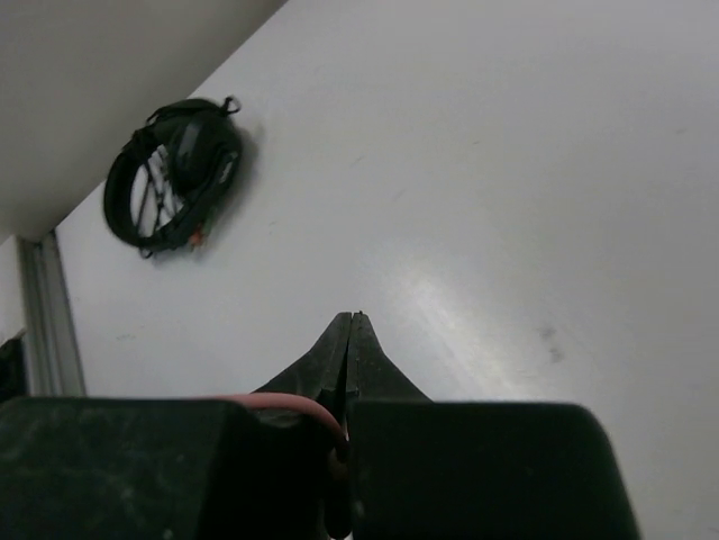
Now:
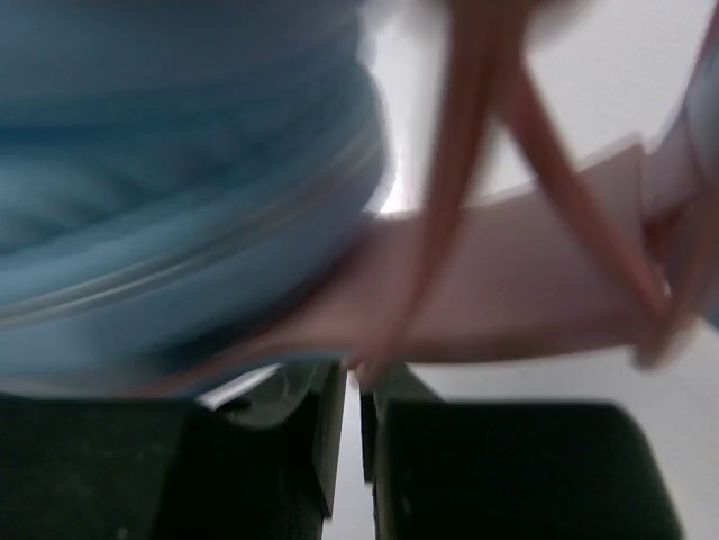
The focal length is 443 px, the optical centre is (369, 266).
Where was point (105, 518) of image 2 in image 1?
on the gripper
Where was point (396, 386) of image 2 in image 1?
on the gripper
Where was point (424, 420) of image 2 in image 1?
on the gripper
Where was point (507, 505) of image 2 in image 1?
on the gripper
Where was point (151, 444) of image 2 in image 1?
on the gripper
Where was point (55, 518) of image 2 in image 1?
on the gripper
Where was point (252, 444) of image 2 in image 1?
on the gripper
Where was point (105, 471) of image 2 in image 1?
on the gripper
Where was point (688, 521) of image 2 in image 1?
on the gripper
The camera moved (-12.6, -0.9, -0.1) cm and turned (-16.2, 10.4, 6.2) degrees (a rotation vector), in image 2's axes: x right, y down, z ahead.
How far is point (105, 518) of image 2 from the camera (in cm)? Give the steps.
Match in image 1: it moves with the camera, so can't triangulate
Estimated depth ≈ 2.9 cm
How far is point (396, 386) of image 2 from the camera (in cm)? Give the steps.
Match in image 1: it moves with the camera, so can't triangulate
Estimated depth ≈ 8.6 cm
